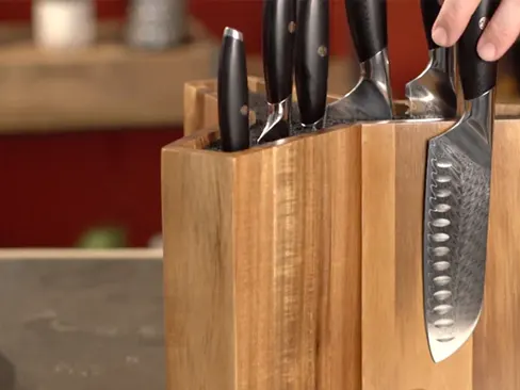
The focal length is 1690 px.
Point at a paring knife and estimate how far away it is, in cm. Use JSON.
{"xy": [232, 93], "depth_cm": 130.9}
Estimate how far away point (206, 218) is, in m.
1.30
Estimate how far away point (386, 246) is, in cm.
144.1
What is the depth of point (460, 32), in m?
1.40
